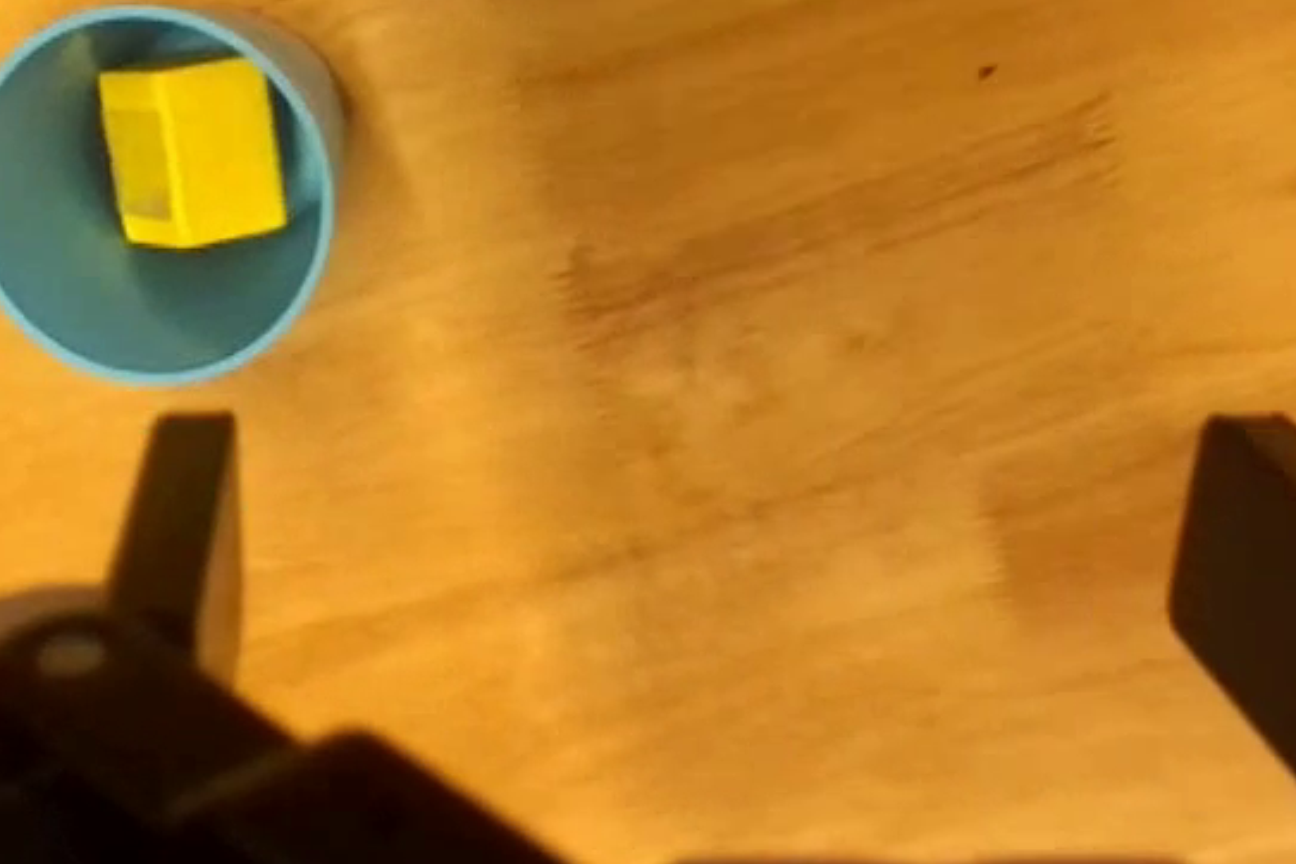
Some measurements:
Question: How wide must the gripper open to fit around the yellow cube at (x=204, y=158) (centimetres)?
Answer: Looks like 4.1 centimeters.

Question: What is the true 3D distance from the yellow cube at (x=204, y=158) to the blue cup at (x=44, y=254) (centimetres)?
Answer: The distance is about 4.5 centimeters.

